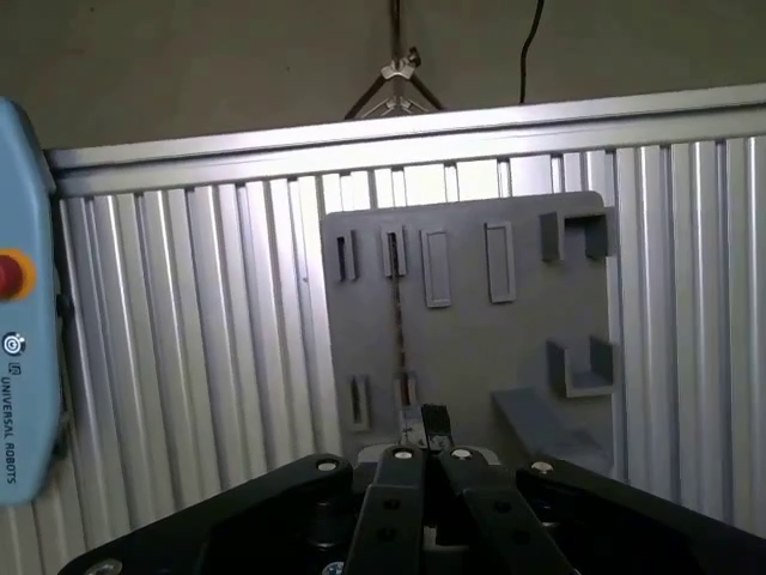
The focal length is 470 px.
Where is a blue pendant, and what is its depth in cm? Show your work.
Pixel: (25, 395)
Edge pixels: (31, 126), (31, 500)
Size in the image = 500 − 126 = 374 px
Real size ≈ 27.0 cm
Depth = focal length × real size ÷ size in the image = 470 × 27.0 ÷ 374 = 33.9 cm
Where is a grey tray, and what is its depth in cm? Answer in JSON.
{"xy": [478, 346], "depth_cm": 35.4}
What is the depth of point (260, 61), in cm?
107.4
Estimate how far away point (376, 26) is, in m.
1.06
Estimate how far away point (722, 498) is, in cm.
36.5
